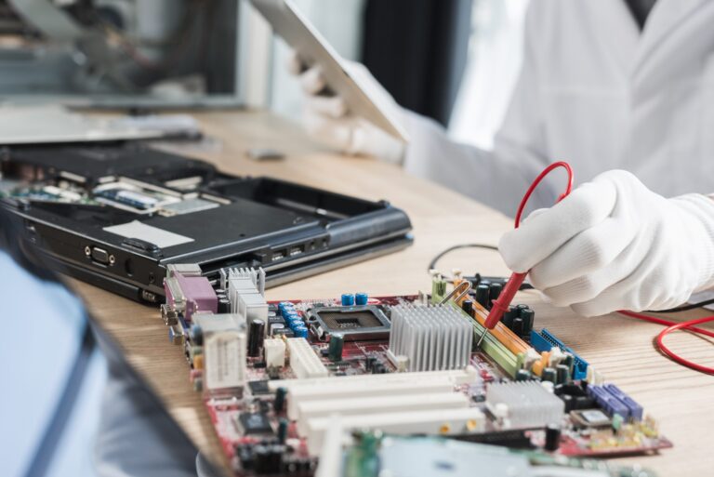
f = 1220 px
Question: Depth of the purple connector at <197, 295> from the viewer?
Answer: ~59.1 centimetres.

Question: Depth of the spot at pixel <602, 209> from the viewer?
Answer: ~59.7 centimetres.

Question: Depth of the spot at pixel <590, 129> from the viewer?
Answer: ~95.0 centimetres.

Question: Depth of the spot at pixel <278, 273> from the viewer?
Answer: ~69.2 centimetres.

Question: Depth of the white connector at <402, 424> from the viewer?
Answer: ~51.1 centimetres.

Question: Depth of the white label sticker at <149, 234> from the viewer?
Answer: ~68.2 centimetres.

